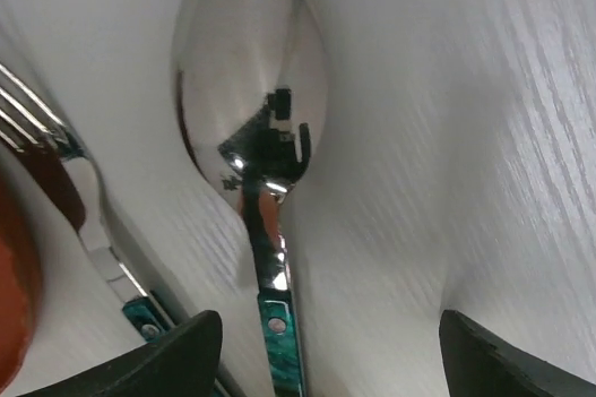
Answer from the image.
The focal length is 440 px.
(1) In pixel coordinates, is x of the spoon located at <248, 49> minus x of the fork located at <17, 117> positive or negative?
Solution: positive
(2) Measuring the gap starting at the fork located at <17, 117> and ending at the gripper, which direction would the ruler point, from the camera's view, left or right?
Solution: right
